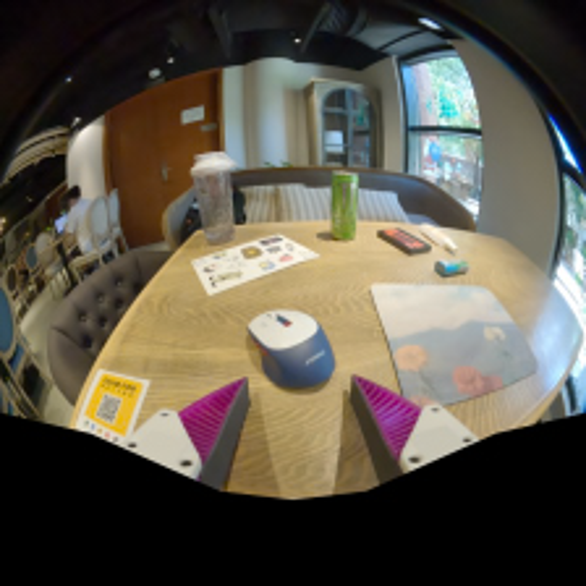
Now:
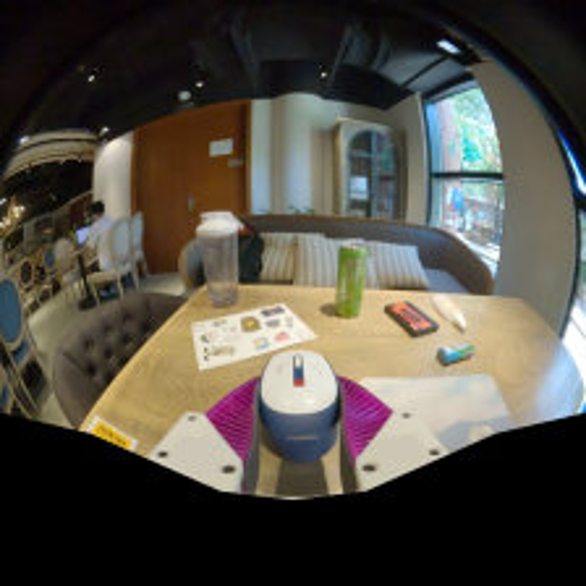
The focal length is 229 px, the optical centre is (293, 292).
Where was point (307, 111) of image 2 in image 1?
[279, 73]
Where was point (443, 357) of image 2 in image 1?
[441, 268]
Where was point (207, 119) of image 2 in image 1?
[178, 90]
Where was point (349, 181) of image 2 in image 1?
[324, 136]
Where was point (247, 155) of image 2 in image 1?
[219, 119]
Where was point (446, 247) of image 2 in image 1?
[426, 193]
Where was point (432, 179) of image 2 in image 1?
[409, 133]
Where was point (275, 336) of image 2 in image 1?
[279, 258]
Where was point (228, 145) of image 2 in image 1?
[200, 111]
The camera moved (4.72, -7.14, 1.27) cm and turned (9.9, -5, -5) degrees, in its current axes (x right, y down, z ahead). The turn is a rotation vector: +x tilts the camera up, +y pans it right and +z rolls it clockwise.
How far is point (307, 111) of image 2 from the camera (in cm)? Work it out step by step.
Match in image 1: (279, 73)
Lens distortion: too large to triangulate
Depth: about 233.5 cm
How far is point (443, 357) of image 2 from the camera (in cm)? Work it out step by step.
Match in image 1: (441, 268)
Lens distortion: too large to triangulate
Depth: about 32.4 cm
